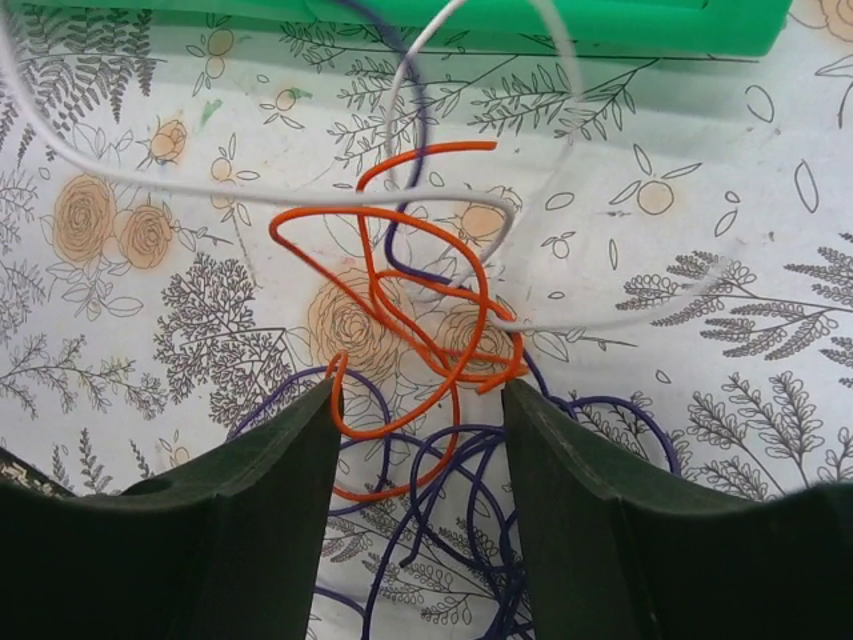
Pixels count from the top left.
Say whether the arm needs to shift left or right to align with the green tray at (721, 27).
[a] right [b] left
[a]
If the end effector travels 8 cm straight along where it's pointed, does it stop short of the green tray?
[a] Yes [b] No
[b]
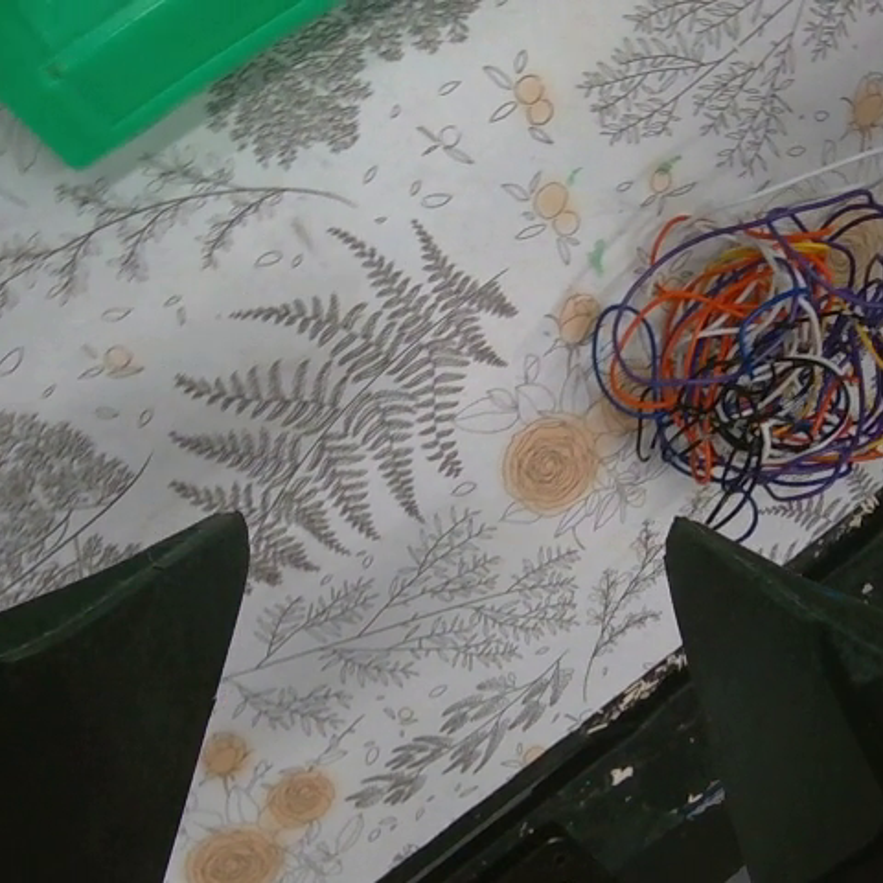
Say whether the arm needs to shift left or right to align with the green tray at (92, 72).
[a] right [b] left
[b]
If the end effector travels 14 cm straight along where it's pointed, does it stop short of the green tray?
[a] Yes [b] No
[b]
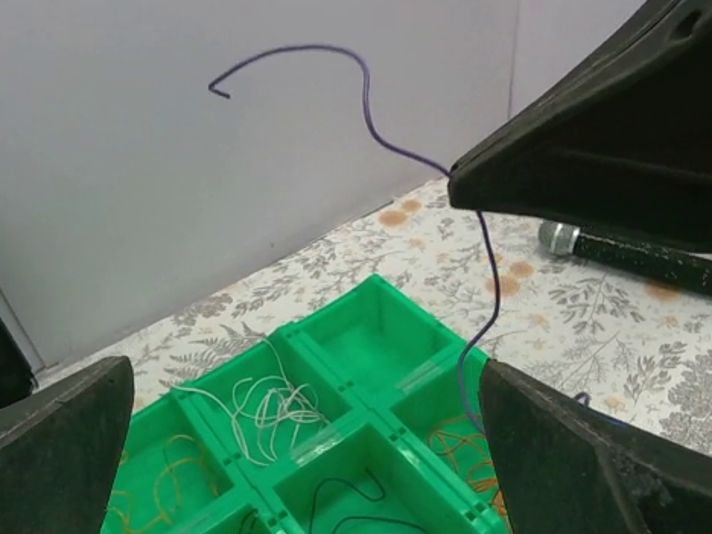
Say whether the arm needs to shift left or right to align with the green tray at (260, 513).
[a] right [b] left
[b]
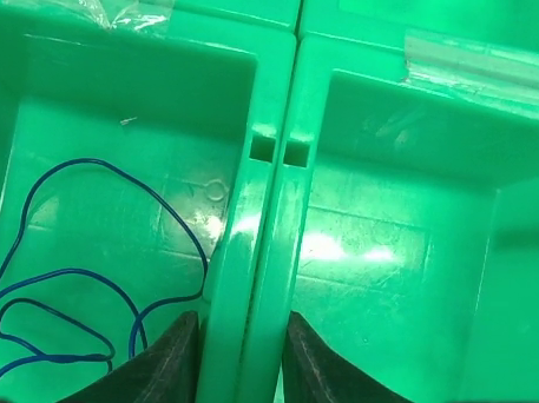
Say whether the arm needs to shift left or right to align with the green tray at (471, 14).
[a] right [b] left
[a]
